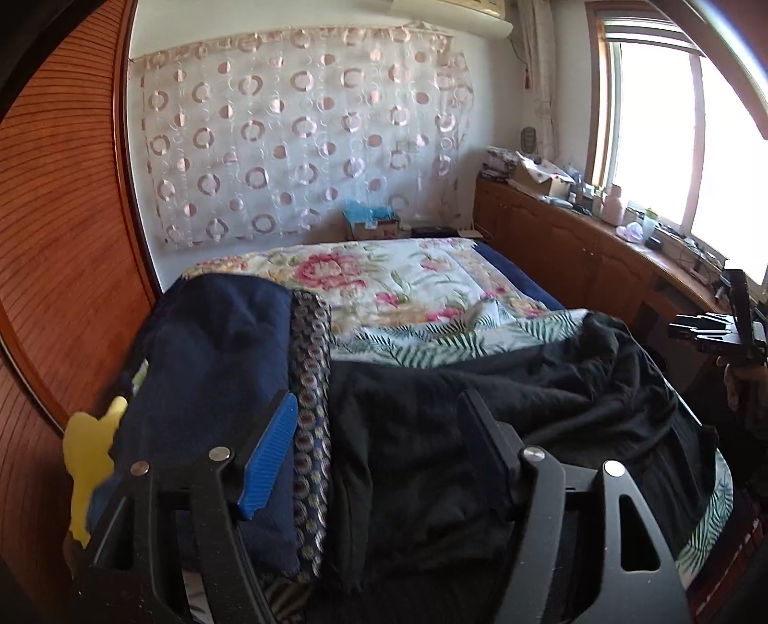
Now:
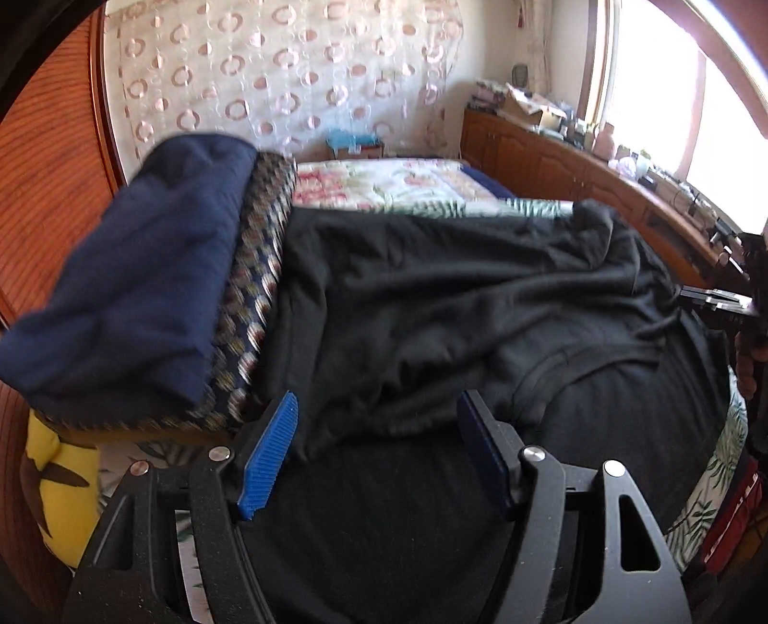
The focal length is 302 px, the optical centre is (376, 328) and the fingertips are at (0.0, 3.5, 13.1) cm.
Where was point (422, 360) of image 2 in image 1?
[443, 523]
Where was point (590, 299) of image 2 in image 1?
[588, 434]
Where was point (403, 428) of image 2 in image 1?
[427, 566]
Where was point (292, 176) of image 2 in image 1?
[326, 322]
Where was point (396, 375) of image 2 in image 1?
[424, 535]
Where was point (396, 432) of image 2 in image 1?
[422, 568]
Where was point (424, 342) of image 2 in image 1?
[445, 508]
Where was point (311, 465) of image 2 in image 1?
[364, 595]
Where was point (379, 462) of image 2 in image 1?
[411, 591]
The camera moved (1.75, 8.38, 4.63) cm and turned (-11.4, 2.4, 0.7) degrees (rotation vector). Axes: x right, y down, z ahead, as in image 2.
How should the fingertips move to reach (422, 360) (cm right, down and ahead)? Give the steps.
Same point in image 1: (443, 523)
Lens distortion: too large to triangulate
Depth by eye ≈ 17.2 cm
Right of the camera = (x - centre x) · depth / focal length = (422 - 376) · 17.2 / 302 = 2.6 cm
Down from the camera = (y - centre y) · depth / focal length = (360 - 328) · 17.2 / 302 = 1.8 cm
Offset = (right, down, depth) - fingertips = (2.6, 1.8, 17.2) - (0.0, 3.5, 13.1) = (2.6, -1.7, 4.1) cm
Between the fingers? no
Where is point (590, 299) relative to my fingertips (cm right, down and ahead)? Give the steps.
Same point in image 1: (588, 434)
Lens distortion: too large to triangulate
Depth by eye ≈ 22.3 cm
Right of the camera ≈ 19.5 cm
Down from the camera ≈ -2.6 cm
Offset = (right, down, depth) - fingertips = (19.5, -2.6, 22.3) - (0.0, 3.5, 13.1) = (19.5, -6.1, 9.2) cm
Between the fingers? no
